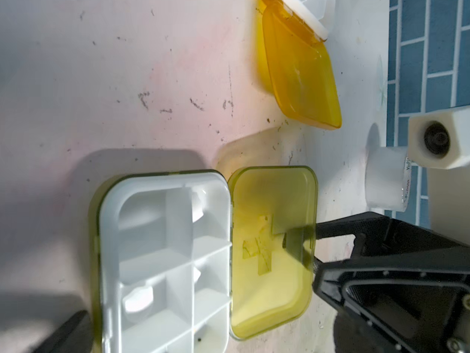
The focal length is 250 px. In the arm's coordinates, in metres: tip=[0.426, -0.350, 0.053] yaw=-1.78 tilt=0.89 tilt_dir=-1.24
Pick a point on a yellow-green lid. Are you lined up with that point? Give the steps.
Yellow-green lid: pixel (262, 252)
Going straight down, the gripper lands at: (188, 298)
Error right in the picture ≈ 0.057 m
Error up in the picture ≈ 0.002 m
Picture right, in the arm's axes = (cos(yaw), sin(yaw)) = (cos(-1.78), sin(-1.78)) = (-0.208, -0.978)
Picture up, in the arm's axes = (-sin(yaw), cos(yaw)) = (0.978, -0.208)
Move = error right × picture right + error up × picture up = 0.057 × (-0.208, -0.978) + 0.002 × (0.978, -0.208) = (-0.010, -0.056) m
Target = tip + move = (0.426, -0.350) + (-0.010, -0.056) = (0.416, -0.406) m
Distance to move = √((-0.010)² + (-0.056)²) = 0.057 m
Lined up (within 0.02 m)? 0.057 ≥ 0.02, so no
